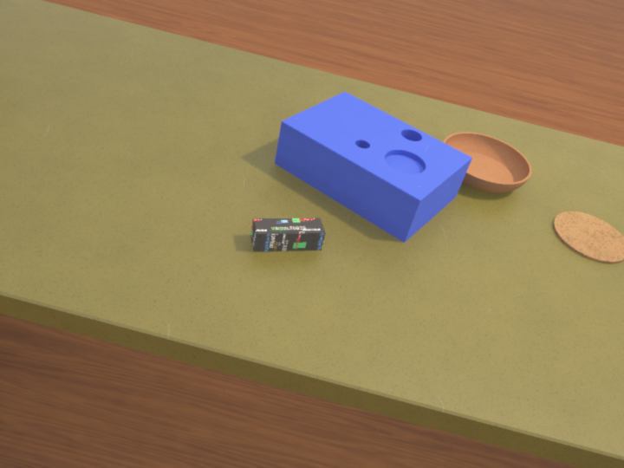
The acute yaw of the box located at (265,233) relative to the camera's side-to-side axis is 13°.
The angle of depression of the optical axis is 40°.
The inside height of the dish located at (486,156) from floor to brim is 2.3 centimetres.
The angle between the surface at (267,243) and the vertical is 0°.
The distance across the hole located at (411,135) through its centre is 2.7 centimetres.
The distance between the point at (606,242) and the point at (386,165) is 29.8 centimetres.
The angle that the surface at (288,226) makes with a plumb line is 90°.
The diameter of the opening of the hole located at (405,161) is 4.8 centimetres.
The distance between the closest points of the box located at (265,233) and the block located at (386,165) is 6.8 centimetres.
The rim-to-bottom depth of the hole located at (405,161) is 0.7 centimetres.
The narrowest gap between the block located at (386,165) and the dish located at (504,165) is 1.7 centimetres.
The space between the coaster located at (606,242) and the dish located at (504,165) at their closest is 5.7 centimetres.
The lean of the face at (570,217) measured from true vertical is 90°.
